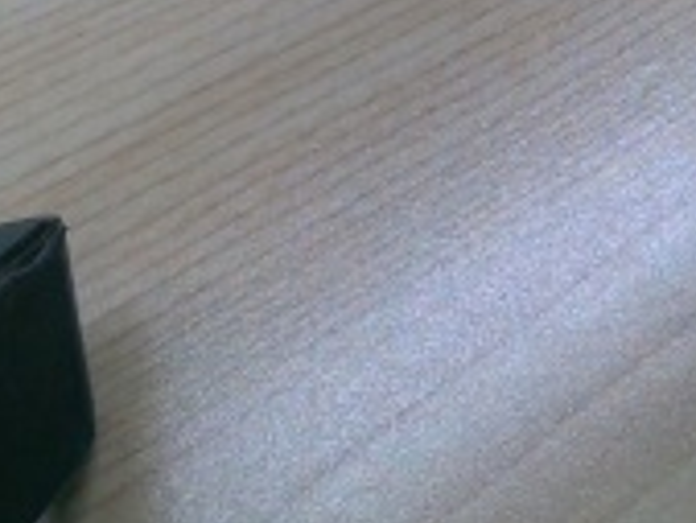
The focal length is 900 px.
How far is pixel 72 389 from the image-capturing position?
0.286ft

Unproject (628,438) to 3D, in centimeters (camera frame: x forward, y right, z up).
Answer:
(9.3, 3.0, -1.9)

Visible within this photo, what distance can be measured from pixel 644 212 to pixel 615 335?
16mm

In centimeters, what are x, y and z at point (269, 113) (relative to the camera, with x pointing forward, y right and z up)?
(11.4, -0.9, 1.8)

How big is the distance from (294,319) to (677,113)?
5.4 cm

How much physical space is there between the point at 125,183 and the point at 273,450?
0.124ft

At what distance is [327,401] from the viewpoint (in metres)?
0.098

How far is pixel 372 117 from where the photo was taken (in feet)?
0.368

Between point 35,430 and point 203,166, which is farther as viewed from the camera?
point 203,166

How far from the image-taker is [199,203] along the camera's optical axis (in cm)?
10.9

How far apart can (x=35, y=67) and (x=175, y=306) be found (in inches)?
1.53

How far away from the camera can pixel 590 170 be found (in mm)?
107

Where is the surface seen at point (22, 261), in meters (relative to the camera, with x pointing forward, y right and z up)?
(0.082, -0.028, 0.000)

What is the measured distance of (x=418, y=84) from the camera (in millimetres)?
114

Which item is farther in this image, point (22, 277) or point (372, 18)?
point (372, 18)

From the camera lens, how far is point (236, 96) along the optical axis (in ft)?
0.377

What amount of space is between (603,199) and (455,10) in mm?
33

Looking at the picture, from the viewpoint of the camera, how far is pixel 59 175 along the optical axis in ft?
0.369

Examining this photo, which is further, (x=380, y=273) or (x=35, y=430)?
(x=380, y=273)

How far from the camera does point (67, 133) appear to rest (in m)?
0.115

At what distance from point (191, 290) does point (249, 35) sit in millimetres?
36
